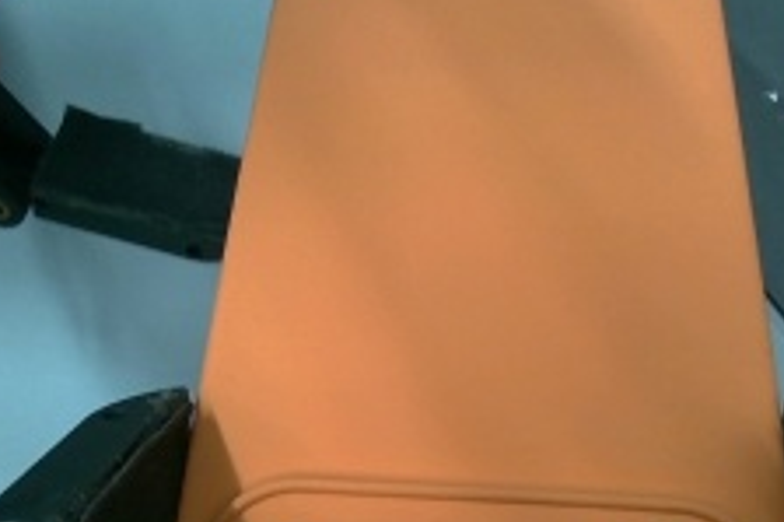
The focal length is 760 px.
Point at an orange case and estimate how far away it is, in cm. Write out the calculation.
Pixel: (491, 390)
Edge pixels: (204, 374), (771, 374)
Size in the image = 771 - 204 = 567 px
Actual size ~ 6.5 cm
Distance = focal length * actual size / size in the image = 760 * 6.5 / 567 = 8.7 cm
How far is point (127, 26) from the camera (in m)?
0.229
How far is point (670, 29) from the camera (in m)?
0.107
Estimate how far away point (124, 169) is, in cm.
13.9
